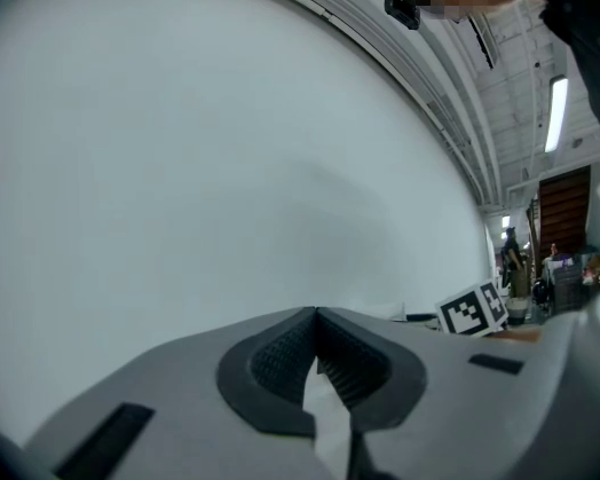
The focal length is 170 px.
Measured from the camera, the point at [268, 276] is 30 centimeters away.
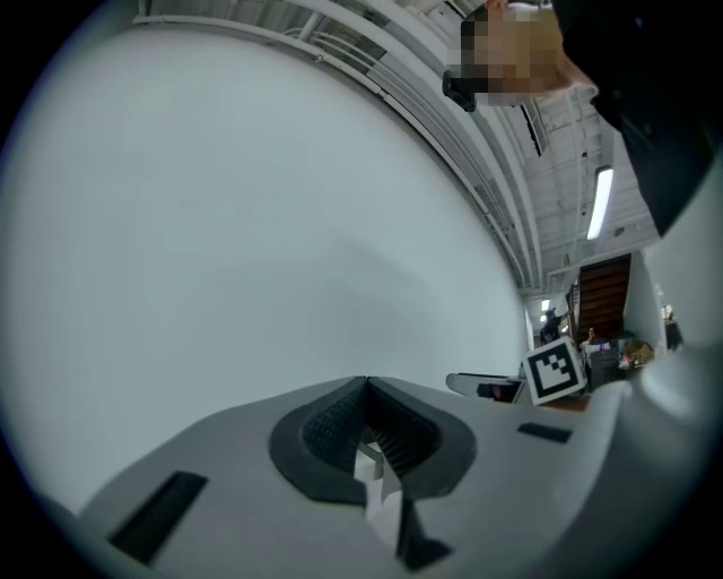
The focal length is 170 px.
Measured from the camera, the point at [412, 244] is 55 centimeters away.
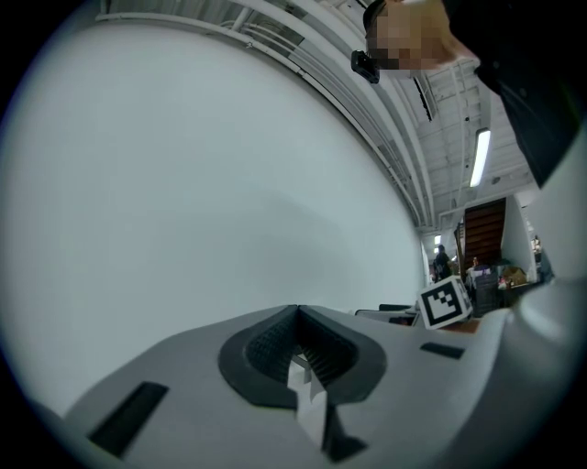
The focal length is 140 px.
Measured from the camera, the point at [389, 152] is 131 centimeters away.
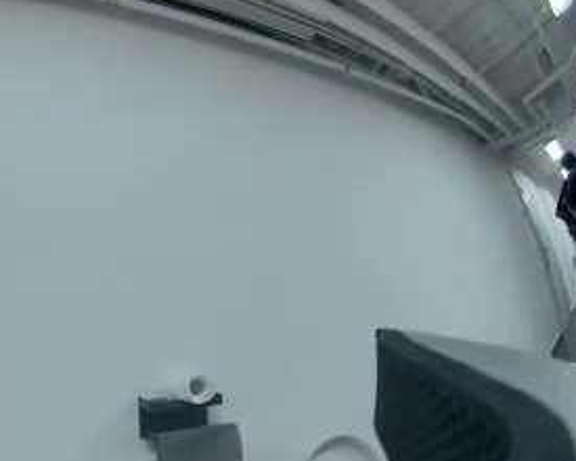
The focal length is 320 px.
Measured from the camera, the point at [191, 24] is 117 centimeters away.
